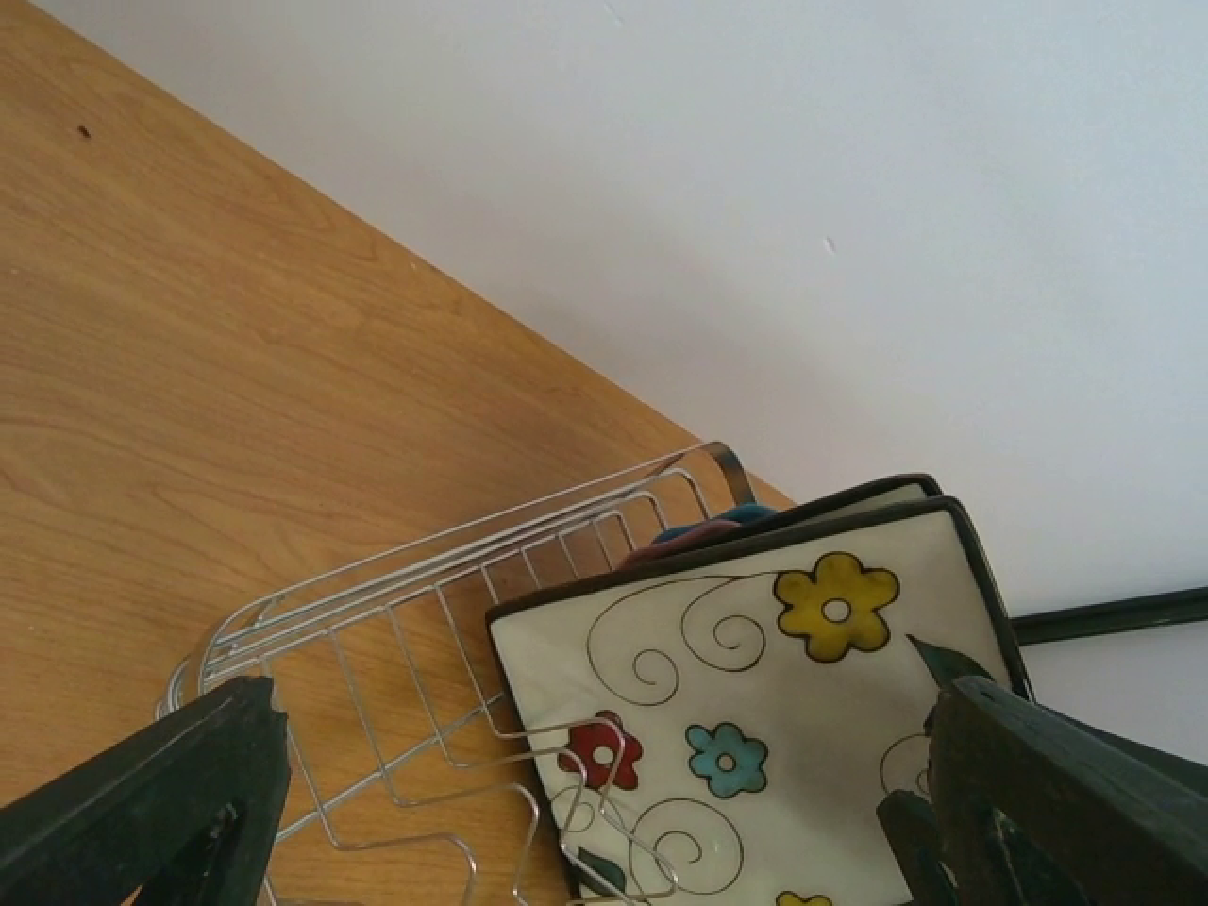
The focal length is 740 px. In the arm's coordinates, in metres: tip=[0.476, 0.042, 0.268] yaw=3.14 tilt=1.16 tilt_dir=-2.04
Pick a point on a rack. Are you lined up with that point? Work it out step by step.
Rack: at (380, 604)
Spot straight below the gripper: (76, 819)
Gap right in the image ≈ 0.099 m
Gap up in the image ≈ 0.099 m
Image right, in the arm's axes = (cos(yaw), sin(yaw)) = (cos(3.14), sin(3.14)) = (-1.000, 0.002)
Image up, in the arm's axes = (-sin(yaw), cos(yaw)) = (-0.002, -1.000)
Move = gap right * image right + gap up * image up = 0.099 * (-1.000, 0.002) + 0.099 * (-0.002, -1.000) = (-0.099, -0.099) m
New position = tip + move = (0.476, 0.042) + (-0.099, -0.099) = (0.377, -0.057) m
Distance to move = sqrt((-0.099)^2 + (-0.099)^2) = 0.140 m
Lined up (within 0.02 m)? 0.140 >= 0.02, so no
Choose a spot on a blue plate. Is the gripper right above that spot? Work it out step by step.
Blue plate: at (755, 516)
Spot straight below the gripper: (76, 819)
Gap right in the image ≈ 0.221 m
Gap up in the image ≈ 0.141 m
Image right, in the arm's axes = (cos(yaw), sin(yaw)) = (cos(3.14), sin(3.14)) = (-1.000, 0.002)
Image up, in the arm's axes = (-sin(yaw), cos(yaw)) = (-0.002, -1.000)
Move = gap right * image right + gap up * image up = 0.221 * (-1.000, 0.002) + 0.141 * (-0.002, -1.000) = (-0.221, -0.141) m
New position = tip + move = (0.476, 0.042) + (-0.221, -0.141) = (0.255, -0.099) m
Distance to move = sqrt((-0.221)^2 + (-0.141)^2) = 0.262 m
Lined up (within 0.02 m)? 0.262 >= 0.02, so no
